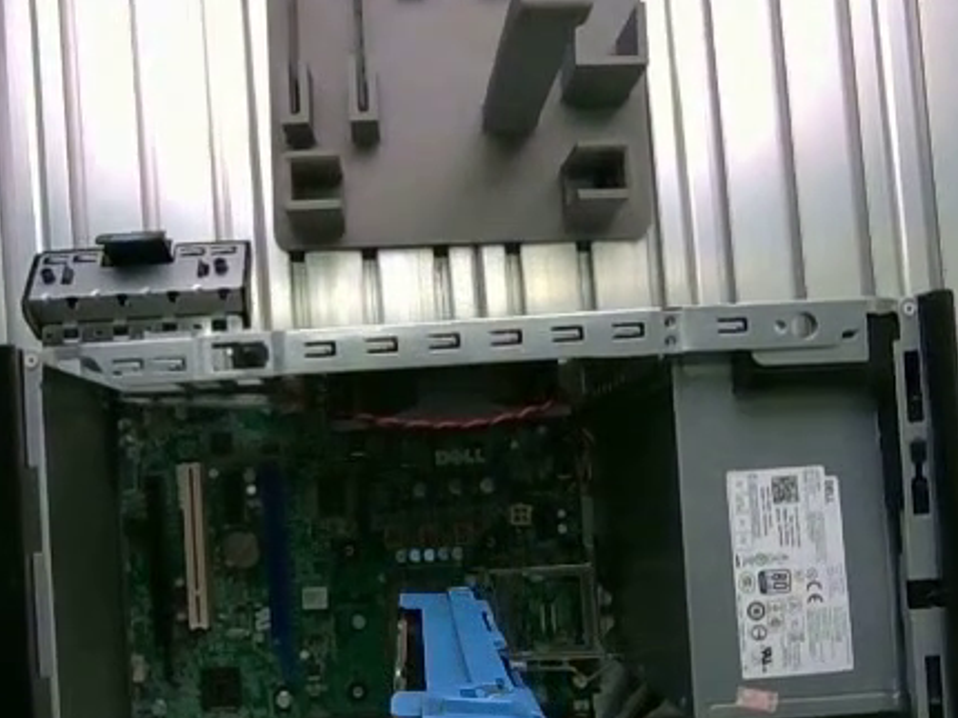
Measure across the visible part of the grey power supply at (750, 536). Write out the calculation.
Physical size ≈ 13.3 cm
Edge pixels: (737, 359), (764, 716)
Size in pixels = √((764 − 737)² + (716 − 359)²) = 358 px
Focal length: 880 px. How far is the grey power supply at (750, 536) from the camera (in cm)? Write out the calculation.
Distance = focal length × physical size ÷ size in pixels = 880 × 13.3 ÷ 358 = 32.7 cm
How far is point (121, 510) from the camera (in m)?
0.464
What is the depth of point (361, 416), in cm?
32.6
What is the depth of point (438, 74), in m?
0.482
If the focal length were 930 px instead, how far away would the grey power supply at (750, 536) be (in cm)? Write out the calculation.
Distance = focal length × physical size ÷ size in pixels = 930 × 13.3 ÷ 358 = 34.6 cm
